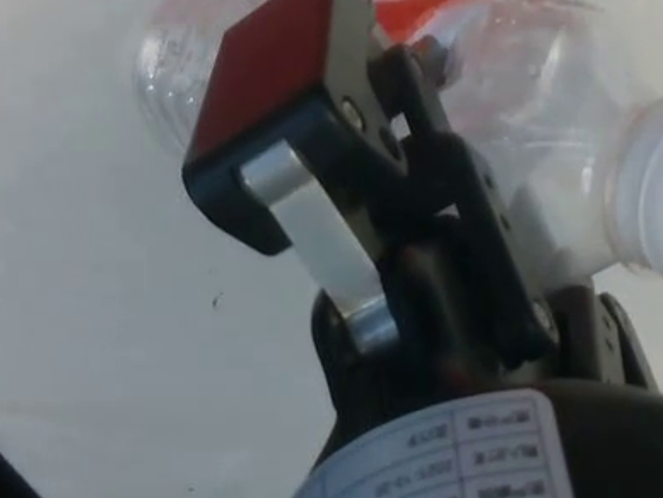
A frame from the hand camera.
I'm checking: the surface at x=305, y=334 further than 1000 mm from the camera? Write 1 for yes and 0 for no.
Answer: 0
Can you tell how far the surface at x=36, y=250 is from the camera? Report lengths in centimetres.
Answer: about 64.2 cm
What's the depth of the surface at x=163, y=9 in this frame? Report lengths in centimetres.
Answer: about 52.3 cm
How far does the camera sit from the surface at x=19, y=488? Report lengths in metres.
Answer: about 0.815 m
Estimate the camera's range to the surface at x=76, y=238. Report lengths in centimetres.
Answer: about 63.3 cm
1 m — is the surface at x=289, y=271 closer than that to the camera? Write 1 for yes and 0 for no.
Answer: 1
